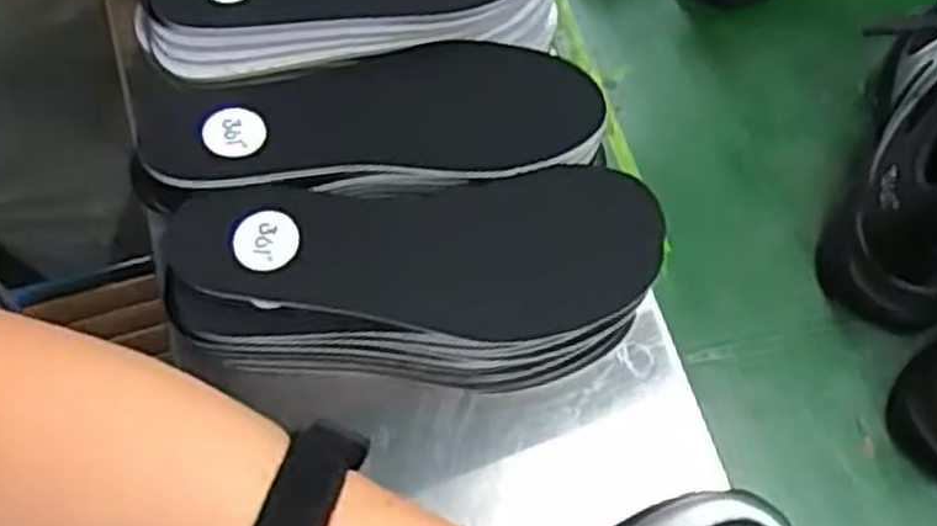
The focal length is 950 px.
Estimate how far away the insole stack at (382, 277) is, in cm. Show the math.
Edge pixels: (162, 296), (664, 264)
Actual span ≈ 23.4 cm
Span in the image = √((664 - 162)² + (296 - 264)²) = 503 px
Distance from the camera = focal length × actual span / span in the image = 950 × 23.4 / 503 = 44.2 cm
